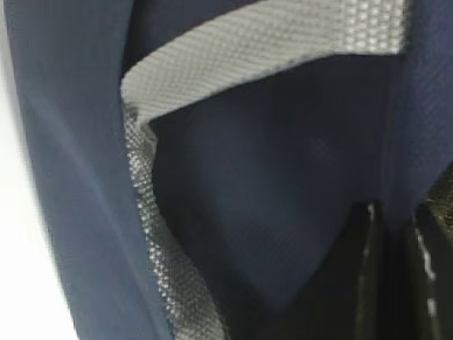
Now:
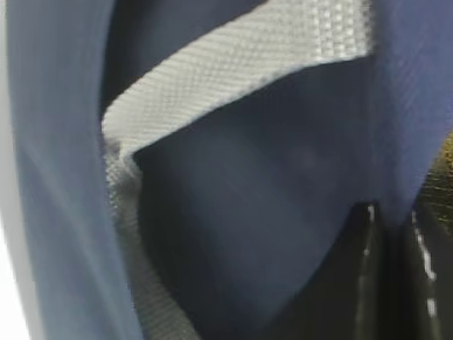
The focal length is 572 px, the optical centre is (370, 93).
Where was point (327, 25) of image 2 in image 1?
moved
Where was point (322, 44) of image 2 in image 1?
moved
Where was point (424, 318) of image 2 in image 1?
on the gripper
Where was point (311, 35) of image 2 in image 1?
moved
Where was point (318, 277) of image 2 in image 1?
on the gripper
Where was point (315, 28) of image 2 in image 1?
moved
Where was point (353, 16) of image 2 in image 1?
moved
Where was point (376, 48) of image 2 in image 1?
moved
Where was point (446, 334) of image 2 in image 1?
on the gripper
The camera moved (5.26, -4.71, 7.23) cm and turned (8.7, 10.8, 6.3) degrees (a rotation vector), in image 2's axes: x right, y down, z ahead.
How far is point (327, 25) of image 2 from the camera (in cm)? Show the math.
Same point in image 1: it moved, so can't triangulate
Depth: about 9.6 cm
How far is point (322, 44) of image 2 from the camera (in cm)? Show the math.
Same point in image 1: it moved, so can't triangulate
Depth: about 9.7 cm
